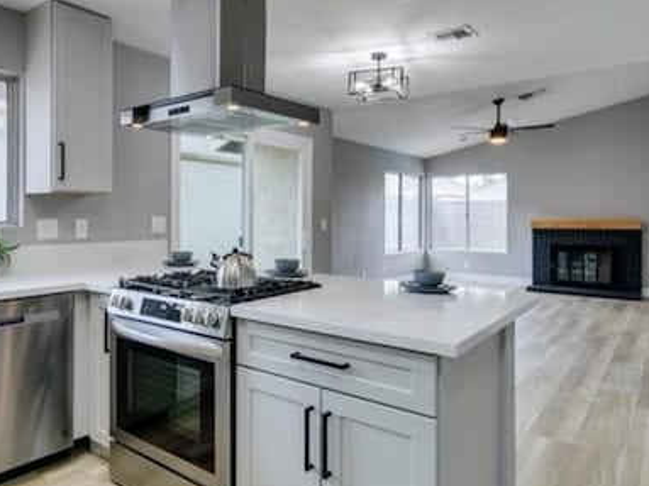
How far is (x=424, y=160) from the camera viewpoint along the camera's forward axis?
35.5 ft

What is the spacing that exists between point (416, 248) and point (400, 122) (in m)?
3.92

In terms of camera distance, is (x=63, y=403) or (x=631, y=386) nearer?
(x=63, y=403)

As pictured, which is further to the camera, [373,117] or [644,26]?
[373,117]

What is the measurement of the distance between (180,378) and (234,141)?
275 cm

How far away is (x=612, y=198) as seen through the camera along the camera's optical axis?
8885mm

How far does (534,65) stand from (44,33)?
3.62 meters

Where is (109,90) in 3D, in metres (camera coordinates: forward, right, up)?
(2.96, -1.36, 0.96)

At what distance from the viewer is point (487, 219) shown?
1019 centimetres

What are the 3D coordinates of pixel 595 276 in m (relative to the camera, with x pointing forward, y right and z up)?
(8.83, 4.33, -0.51)

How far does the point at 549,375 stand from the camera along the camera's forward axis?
14.5ft

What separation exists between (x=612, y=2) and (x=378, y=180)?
622 centimetres

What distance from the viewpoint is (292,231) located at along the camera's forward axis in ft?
17.4

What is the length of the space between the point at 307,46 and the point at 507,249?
746 centimetres

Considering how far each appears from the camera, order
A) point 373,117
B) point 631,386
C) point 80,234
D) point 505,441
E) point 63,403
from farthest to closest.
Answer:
point 373,117 → point 631,386 → point 80,234 → point 63,403 → point 505,441

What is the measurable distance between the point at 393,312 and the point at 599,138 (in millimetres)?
8505

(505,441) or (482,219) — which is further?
(482,219)

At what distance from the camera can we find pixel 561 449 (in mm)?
3042

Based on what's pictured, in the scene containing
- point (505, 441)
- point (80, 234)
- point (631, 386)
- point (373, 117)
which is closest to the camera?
point (505, 441)

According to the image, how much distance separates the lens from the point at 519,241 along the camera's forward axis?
9.76m

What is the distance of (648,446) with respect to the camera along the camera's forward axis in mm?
3157

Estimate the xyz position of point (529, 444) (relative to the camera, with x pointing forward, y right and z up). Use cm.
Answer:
(308, 113, -112)

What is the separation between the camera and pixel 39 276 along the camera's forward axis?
105 inches
